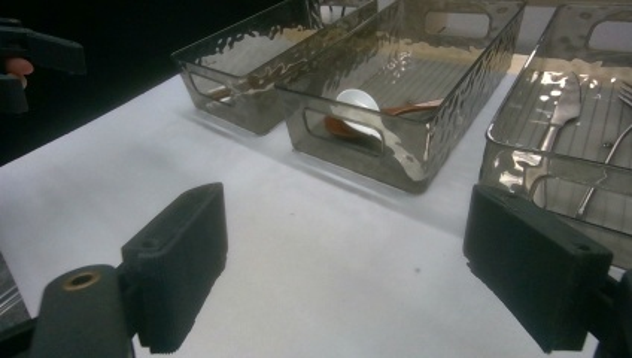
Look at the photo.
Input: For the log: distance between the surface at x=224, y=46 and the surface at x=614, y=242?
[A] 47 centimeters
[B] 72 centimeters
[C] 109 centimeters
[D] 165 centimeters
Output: A
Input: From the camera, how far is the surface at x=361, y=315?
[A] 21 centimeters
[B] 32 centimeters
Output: A
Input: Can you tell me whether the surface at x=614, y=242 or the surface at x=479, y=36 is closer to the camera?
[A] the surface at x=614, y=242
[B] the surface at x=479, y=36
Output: A
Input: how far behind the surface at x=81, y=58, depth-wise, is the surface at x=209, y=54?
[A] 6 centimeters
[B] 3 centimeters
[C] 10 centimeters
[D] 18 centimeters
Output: D
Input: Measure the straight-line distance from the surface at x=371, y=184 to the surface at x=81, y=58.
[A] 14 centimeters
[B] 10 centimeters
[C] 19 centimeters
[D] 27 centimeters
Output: D
